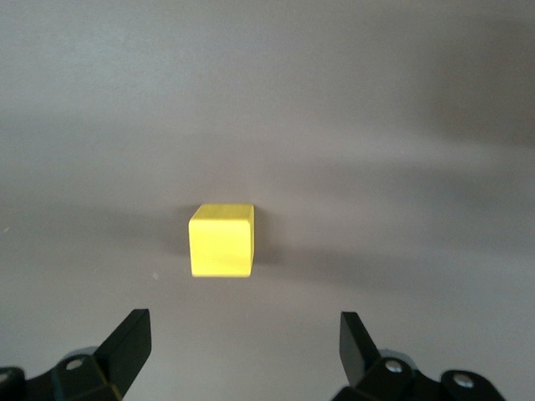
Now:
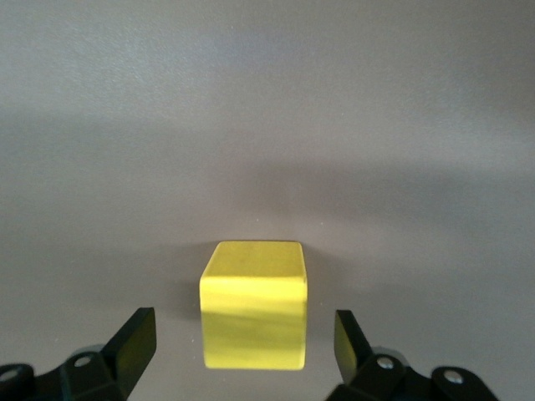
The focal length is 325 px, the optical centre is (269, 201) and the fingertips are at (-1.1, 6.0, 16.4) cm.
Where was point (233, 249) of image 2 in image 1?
[209, 208]
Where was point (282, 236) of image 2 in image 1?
[242, 200]
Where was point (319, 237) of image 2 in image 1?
[266, 202]
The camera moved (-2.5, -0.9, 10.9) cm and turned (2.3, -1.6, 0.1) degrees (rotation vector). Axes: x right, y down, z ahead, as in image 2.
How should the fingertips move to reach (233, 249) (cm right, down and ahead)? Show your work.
Same point in image 1: (209, 208)
Lens distortion: small
Corrected for the turn = (209, 208) rotated by (-2.3, 1.6, -0.1) degrees = (218, 221)
Disparity in y = 221 - 249 = -28 px
Pixels from centre = 221 - 201 = 20 px
Depth = (focal length * move down - pixels from centre * move ahead) / disparity = (325 * (-0.9) - 20 * 10.9) / (-28) = (-292.5 - 218) / (-28) = -510.5 / (-28) = 18.2 cm
Right of the camera = (x - centre x) * depth / focal length = (233 - 269) * 18.2 / 325 = -2.0 cm
Down from the camera = (y - centre y) * depth / focal length = (249 - 201) * 18.2 / 325 = 2.7 cm
Offset = (right, down, depth) - fingertips = (-2.0, 2.7, 18.2) - (-1.1, 6.0, 16.4) = (-0.9, -3.3, 1.8) cm
Would the fingertips close on that exact spot? no
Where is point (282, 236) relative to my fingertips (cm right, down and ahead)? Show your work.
Same point in image 1: (242, 200)
Lens distortion: small
Corrected for the turn = (242, 200) rotated by (-2.3, 1.6, -0.1) degrees = (251, 213)
Disparity in x = 251 - 282 = -31 px
Pixels from centre = 251 - 269 = -18 px
Depth = (focal length * move right - pixels from centre * move ahead) / disparity = (325 * (-2.5) - (-18) * 10.9) / (-31) = (-812.5 - (-196.2)) / (-31) = -616.3 / (-31) = 19.9 cm
Right of the camera = (x - centre x) * depth / focal length = (282 - 269) * 19.9 / 325 = 0.8 cm
Down from the camera = (y - centre y) * depth / focal length = (236 - 201) * 19.9 / 325 = 2.1 cm
Offset = (right, down, depth) - fingertips = (0.8, 2.1, 19.9) - (-1.1, 6.0, 16.4) = (1.9, -3.9, 3.5) cm
Would the fingertips close on that exact spot? no
